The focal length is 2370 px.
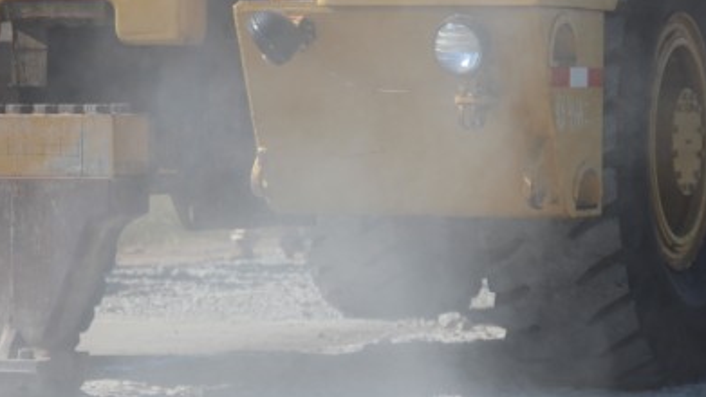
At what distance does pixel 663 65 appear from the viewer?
7.34 meters

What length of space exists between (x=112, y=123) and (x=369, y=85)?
2.42ft

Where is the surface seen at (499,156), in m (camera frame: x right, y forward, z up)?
(0.41, 6.60, 0.12)

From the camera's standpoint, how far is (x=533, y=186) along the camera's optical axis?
21.6 feet

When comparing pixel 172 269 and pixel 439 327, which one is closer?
pixel 439 327

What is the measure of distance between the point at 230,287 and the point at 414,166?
4430 mm

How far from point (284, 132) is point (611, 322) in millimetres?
1123

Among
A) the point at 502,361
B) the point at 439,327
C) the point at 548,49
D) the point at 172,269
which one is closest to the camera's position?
the point at 548,49

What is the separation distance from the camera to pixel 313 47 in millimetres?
6642

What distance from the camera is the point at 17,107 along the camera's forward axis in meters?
6.81

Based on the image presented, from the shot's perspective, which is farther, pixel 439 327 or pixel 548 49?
pixel 439 327

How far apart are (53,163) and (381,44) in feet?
3.29

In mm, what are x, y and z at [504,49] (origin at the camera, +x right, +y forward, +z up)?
(414, 6464, 406)

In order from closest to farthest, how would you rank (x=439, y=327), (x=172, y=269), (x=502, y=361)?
(x=502, y=361) → (x=439, y=327) → (x=172, y=269)

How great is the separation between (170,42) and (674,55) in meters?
1.67

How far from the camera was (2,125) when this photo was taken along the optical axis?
22.2ft

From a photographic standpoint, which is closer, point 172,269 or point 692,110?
point 692,110

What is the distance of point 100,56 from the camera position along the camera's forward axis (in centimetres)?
727

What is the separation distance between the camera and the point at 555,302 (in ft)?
22.9

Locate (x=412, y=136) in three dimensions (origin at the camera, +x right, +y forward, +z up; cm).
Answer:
(17, 665, 17)

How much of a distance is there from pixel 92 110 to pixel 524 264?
1338 mm

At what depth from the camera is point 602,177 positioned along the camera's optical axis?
22.4 feet

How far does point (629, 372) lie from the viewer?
7136 mm
